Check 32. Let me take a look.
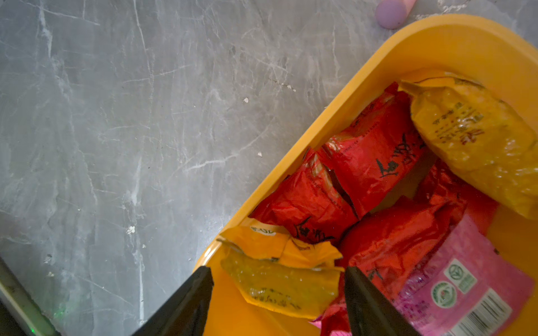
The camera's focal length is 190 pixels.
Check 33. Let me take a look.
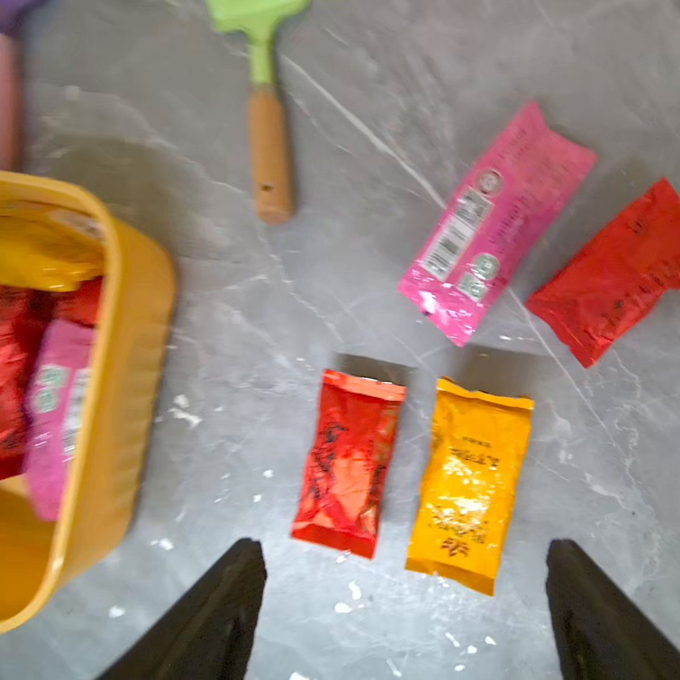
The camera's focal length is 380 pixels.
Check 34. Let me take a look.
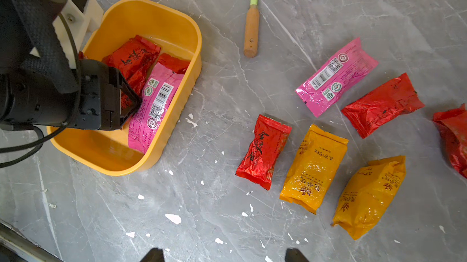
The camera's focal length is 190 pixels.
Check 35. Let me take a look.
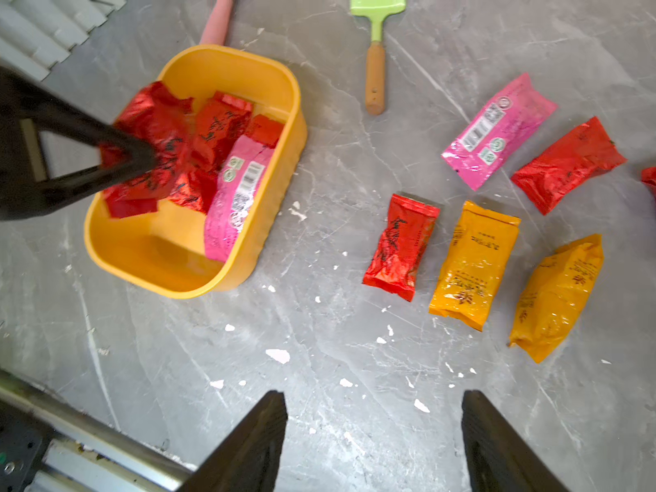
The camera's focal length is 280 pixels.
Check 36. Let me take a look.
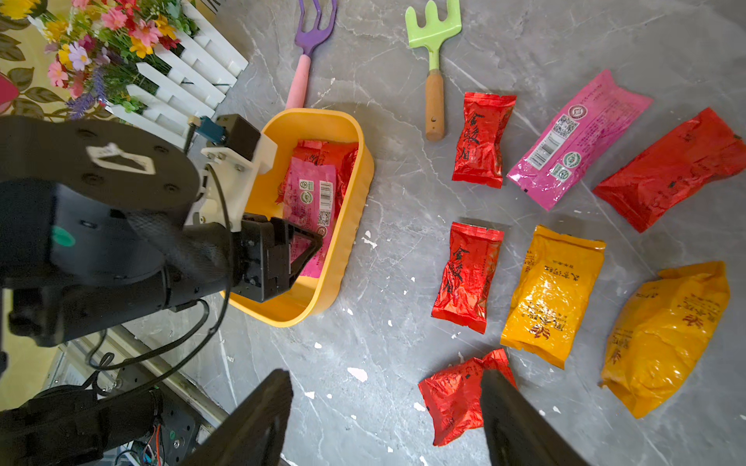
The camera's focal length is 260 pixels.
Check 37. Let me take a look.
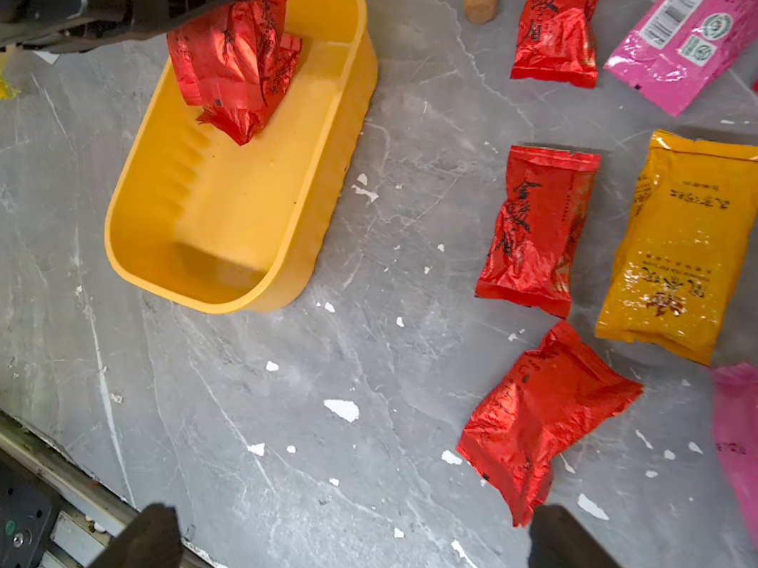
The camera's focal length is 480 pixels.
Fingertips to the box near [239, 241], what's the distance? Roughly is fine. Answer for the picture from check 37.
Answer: Measured from the fingertips, the box near [239, 241] is 31 centimetres away.
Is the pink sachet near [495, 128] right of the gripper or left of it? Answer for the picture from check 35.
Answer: Relative to the end effector, the pink sachet near [495, 128] falls on the right.
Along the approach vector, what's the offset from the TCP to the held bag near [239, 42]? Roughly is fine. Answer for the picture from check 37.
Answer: The approach depth from the fingertips to the held bag near [239, 42] is about 19 centimetres.
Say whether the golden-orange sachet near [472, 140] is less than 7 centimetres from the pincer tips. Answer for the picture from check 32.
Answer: no
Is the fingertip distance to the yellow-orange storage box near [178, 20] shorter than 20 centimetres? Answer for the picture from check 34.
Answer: no
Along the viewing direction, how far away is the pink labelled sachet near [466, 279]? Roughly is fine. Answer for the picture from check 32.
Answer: From where the picture was taken, the pink labelled sachet near [466, 279] is about 11 centimetres away.
